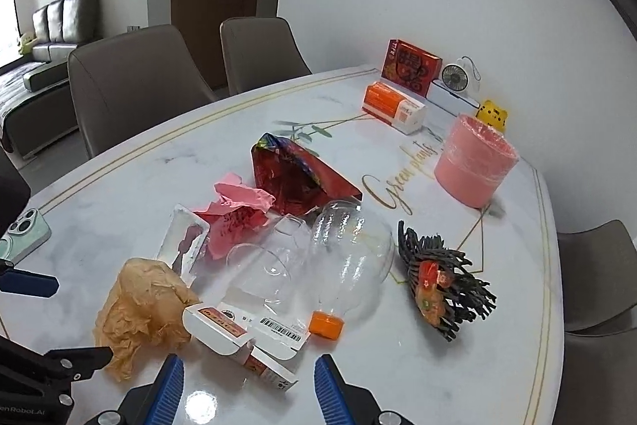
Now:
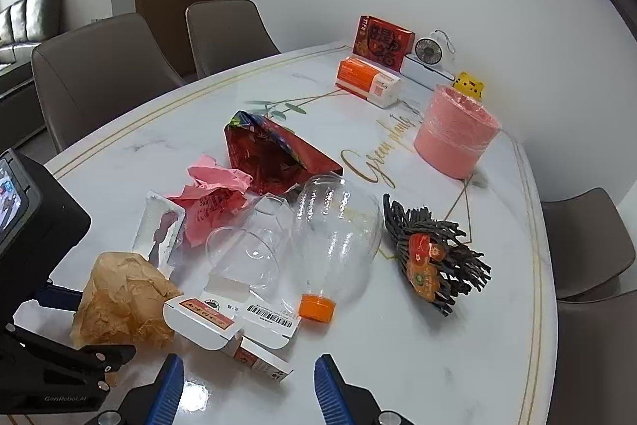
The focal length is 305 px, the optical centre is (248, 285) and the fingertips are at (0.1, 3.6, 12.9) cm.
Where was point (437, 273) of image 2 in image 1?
[443, 299]
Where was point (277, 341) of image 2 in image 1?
[285, 353]
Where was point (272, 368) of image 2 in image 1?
[279, 377]
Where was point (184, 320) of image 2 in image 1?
[201, 326]
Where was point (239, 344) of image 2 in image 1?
[249, 353]
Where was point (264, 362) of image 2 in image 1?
[272, 371]
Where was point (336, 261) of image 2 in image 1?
[348, 282]
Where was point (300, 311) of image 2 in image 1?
[310, 327]
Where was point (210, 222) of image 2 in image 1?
[232, 237]
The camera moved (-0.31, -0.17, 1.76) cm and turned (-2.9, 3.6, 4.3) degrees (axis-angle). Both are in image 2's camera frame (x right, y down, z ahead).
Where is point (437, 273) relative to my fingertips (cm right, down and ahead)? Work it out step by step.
In image 1: (443, 299)
Lens distortion: too large to triangulate
Estimated depth ≈ 24.1 cm
Right of the camera ≈ 17.3 cm
Down from the camera ≈ -1.1 cm
Offset = (right, down, depth) - fingertips = (17.3, -1.1, 24.1) - (0.1, 3.6, 12.9) = (17.2, -4.7, 11.2) cm
Between the fingers? no
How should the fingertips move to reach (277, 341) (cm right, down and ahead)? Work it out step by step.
In image 1: (285, 353)
Lens distortion: small
Corrected for the turn = (285, 353) rotated by (2.9, -3.6, -4.3) degrees = (270, 334)
Parallax in x = 270 - 277 = -7 px, too small to triangulate
Estimated depth ≈ 22.1 cm
Right of the camera = (x - centre x) × depth / focal length = (277 - 248) × 22.1 / 305 = 2.1 cm
Down from the camera = (y - centre y) × depth / focal length = (341 - 285) × 22.1 / 305 = 4.1 cm
Offset = (right, down, depth) - fingertips = (2.1, 4.1, 22.1) - (0.1, 3.6, 12.9) = (2.0, 0.5, 9.2) cm
Between the fingers? no
